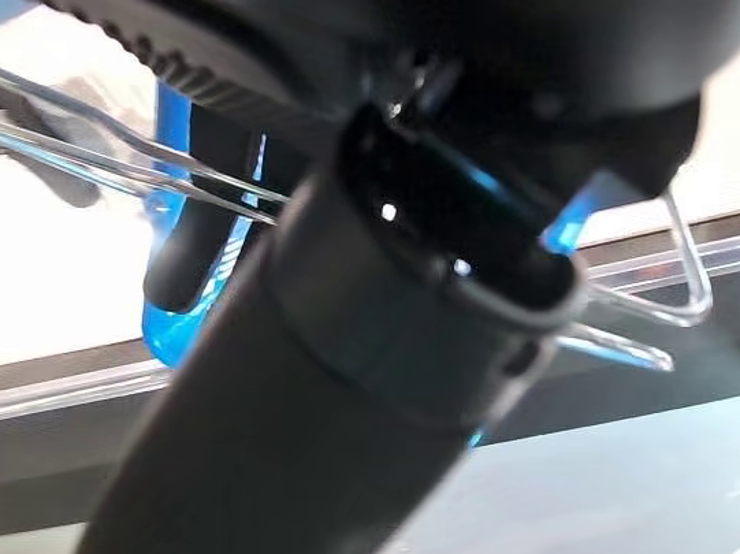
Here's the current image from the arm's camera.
Prompt: Has pixel <69, 220> got more than 20 centimetres of space between it and the camera? Answer yes or no.
Response: yes

Prompt: What's the z-distance of pixel <140, 263> from the camera? [cm] Digits only.
Response: 60.0

Prompt: Estimate depth: pixel <137, 90>. [cm] Digits only.
Response: 48.9

